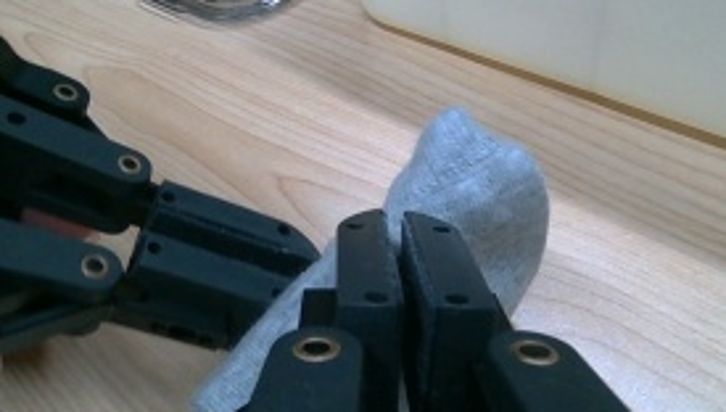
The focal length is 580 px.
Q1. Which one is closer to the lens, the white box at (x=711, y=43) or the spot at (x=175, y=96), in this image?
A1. the white box at (x=711, y=43)

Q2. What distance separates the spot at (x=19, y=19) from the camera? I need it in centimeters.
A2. around 29.6 cm

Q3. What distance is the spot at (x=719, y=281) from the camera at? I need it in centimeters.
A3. around 14.4 cm

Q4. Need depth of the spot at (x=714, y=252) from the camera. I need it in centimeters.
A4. around 14.9 cm

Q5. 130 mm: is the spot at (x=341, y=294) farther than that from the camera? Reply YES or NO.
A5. NO

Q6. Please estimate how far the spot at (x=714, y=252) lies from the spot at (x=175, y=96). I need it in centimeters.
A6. around 19.3 cm

